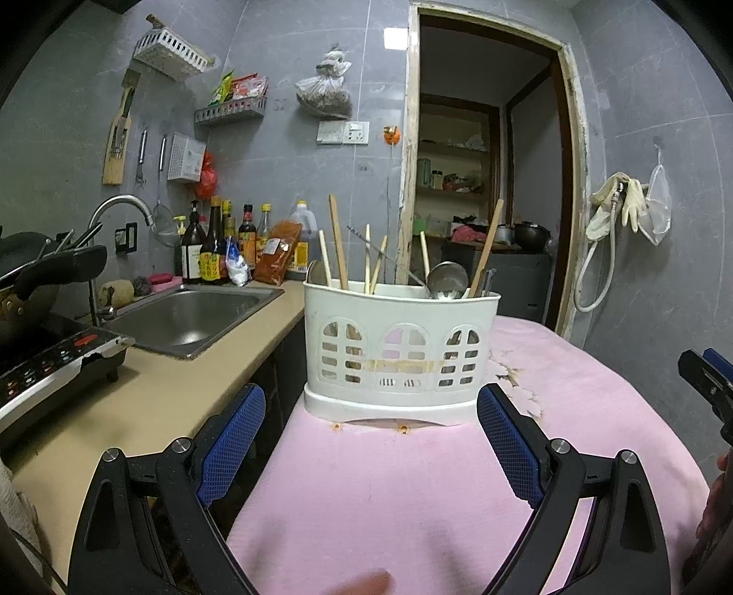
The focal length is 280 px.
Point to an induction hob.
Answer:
(51, 366)

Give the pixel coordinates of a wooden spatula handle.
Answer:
[488, 243]

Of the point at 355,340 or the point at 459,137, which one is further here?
the point at 459,137

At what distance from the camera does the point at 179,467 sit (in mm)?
54

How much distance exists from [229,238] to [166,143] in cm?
41.8

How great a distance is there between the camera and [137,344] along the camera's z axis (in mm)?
329

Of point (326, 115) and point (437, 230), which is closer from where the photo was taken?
point (326, 115)

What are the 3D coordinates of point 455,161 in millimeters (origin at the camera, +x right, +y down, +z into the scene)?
(713, -1203, 1994)

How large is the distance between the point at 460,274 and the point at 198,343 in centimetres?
37.9

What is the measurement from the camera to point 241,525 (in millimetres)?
129

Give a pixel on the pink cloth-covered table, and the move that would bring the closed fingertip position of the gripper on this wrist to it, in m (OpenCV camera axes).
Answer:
(412, 494), offset (0.033, 0.101, 0.042)

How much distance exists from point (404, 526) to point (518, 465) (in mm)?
127

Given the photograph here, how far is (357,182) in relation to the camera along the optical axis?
85.4cm

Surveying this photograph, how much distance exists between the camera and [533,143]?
1.353 m

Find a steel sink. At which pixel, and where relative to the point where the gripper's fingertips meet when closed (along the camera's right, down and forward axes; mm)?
[193, 316], offset (-500, -14, 564)

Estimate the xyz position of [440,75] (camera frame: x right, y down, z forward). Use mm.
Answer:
(562, -1819, 1569)

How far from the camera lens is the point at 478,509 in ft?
0.503

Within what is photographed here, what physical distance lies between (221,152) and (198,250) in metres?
0.426

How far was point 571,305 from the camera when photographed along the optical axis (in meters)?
0.920

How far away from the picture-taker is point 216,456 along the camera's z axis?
6.5cm

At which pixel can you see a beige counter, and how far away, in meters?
(151, 394), 0.237 meters

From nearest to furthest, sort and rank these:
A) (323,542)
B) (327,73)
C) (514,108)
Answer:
1. (323,542)
2. (327,73)
3. (514,108)

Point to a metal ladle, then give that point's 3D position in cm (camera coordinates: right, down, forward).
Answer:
[447, 280], at (7.8, -2.8, 27.1)
